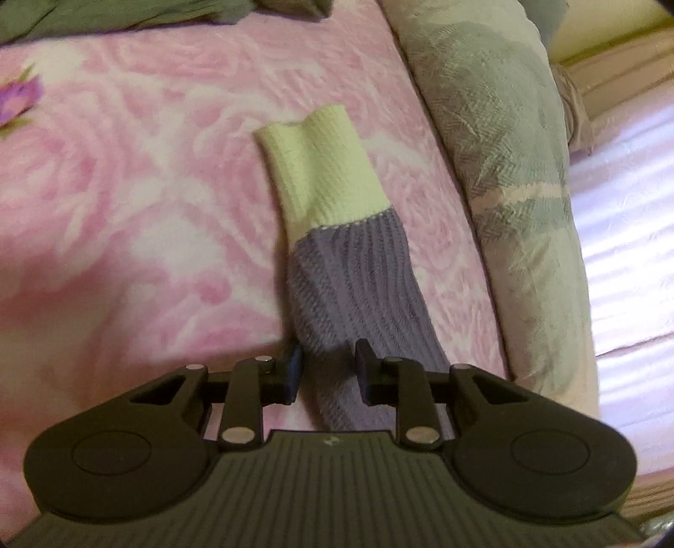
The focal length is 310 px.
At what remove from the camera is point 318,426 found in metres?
0.146

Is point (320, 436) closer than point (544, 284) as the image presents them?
Yes

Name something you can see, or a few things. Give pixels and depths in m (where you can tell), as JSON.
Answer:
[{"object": "grey-and-cream bolster pillow", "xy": [505, 168], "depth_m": 0.336}, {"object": "pale yellow cuff", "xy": [324, 168], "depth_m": 0.179}, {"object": "green garment", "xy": [105, 16]}]

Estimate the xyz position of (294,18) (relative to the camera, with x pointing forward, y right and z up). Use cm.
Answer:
(25.2, -3.8, 26.2)

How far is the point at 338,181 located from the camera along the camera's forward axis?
178 mm

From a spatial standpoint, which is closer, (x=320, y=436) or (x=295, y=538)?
(x=295, y=538)

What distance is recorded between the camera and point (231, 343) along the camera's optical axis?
0.135 meters

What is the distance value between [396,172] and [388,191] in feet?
0.109

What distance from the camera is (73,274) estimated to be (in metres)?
0.093

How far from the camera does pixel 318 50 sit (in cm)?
25.9

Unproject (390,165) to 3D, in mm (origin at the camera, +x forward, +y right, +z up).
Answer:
(276, 55, 95)

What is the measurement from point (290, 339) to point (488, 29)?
22.54 inches

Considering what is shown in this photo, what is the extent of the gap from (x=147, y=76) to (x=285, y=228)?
125 millimetres

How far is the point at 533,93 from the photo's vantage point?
0.399 m

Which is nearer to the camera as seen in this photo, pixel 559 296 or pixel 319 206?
pixel 319 206

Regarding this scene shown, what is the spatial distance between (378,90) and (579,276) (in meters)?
0.483

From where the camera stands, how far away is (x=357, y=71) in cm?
29.4

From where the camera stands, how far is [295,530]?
0.037 meters
